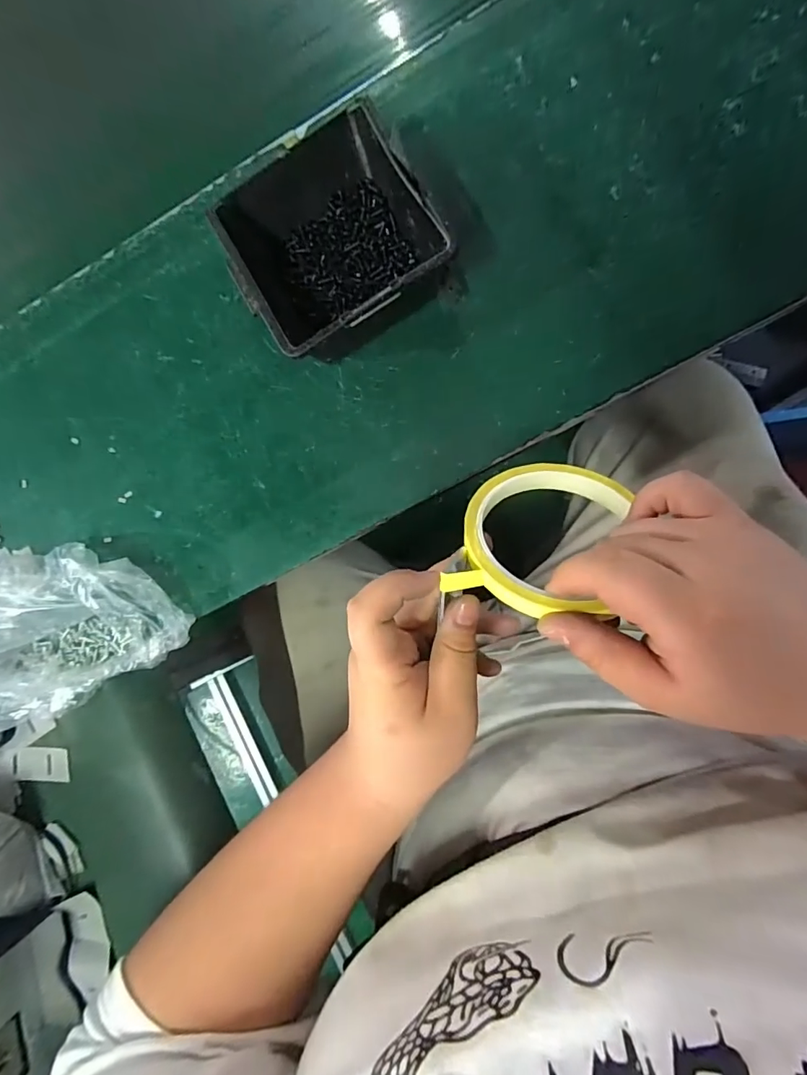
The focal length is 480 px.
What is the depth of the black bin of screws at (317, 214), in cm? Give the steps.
Opposite edges: (246, 300), (416, 180)
Actual span: about 13.6 cm
Span in the image = sqrt((416 - 246)^2 + (300 - 180)^2) = 208 px
Depth = focal length * actual span / span in the image = 480 * 13.6 / 208 = 31.4 cm
